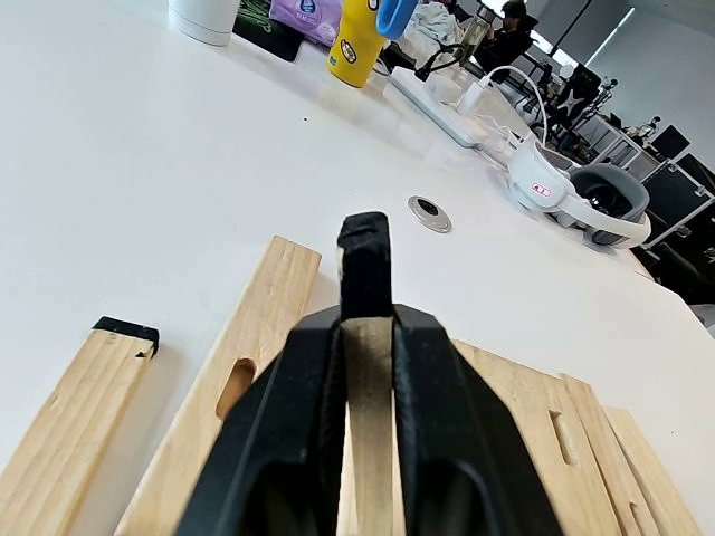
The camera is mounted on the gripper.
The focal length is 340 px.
Prompt: How far off is the spot at pixel (144, 134) from whoever took this picture?
Response: 24.6 cm

Prompt: Estimate depth: the spot at pixel (188, 278).
Response: 19.0 cm

Prompt: What depth would a depth sensor at the camera report for the spot at pixel (442, 329)?
Response: 7.8 cm

Prompt: What's the range from the camera to the spot at pixel (93, 229)?
Response: 18.1 cm

Prompt: which one is more distant the spot at pixel (55, 249) or the spot at pixel (501, 450)
Response: the spot at pixel (55, 249)

